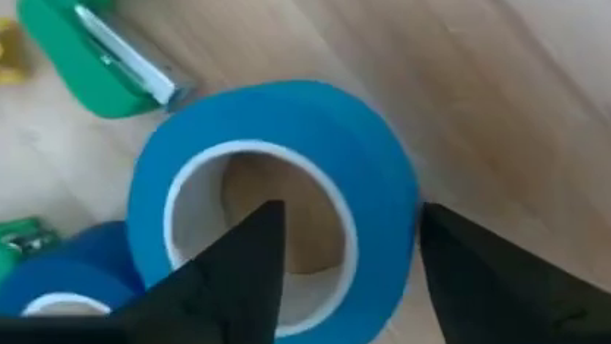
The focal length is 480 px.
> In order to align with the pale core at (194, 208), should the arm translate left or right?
The side of the gripper that the pale core at (194, 208) is on is the left.
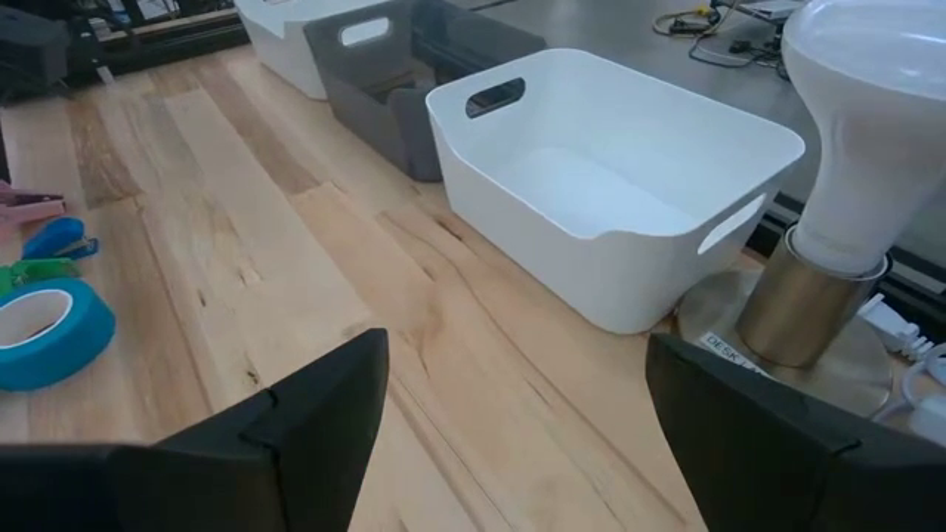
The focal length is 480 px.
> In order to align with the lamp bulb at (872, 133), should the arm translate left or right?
The side of the gripper that the lamp bulb at (872, 133) is on is the right.
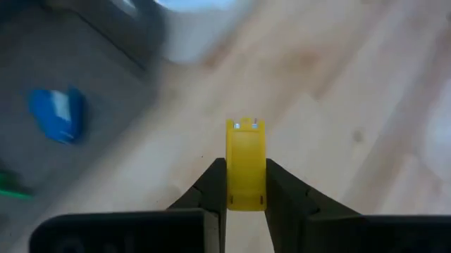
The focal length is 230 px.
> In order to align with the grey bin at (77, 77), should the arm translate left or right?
The side of the gripper that the grey bin at (77, 77) is on is the left.
